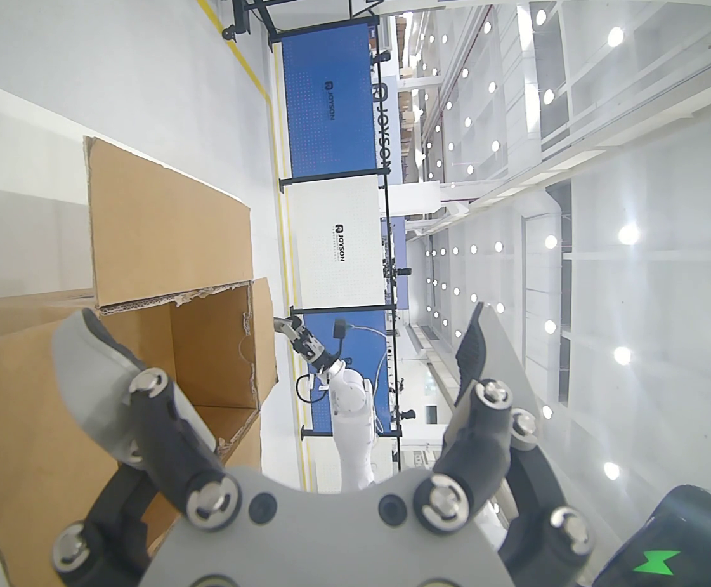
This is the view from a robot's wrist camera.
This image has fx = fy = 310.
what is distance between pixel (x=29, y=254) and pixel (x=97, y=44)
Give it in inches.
51.7 in
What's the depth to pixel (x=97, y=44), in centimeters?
98.9 cm
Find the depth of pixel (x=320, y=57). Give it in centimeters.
293.0 cm
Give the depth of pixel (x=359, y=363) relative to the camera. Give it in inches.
130.2 in
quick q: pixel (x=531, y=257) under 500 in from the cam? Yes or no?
yes
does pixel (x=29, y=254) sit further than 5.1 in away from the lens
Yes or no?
yes
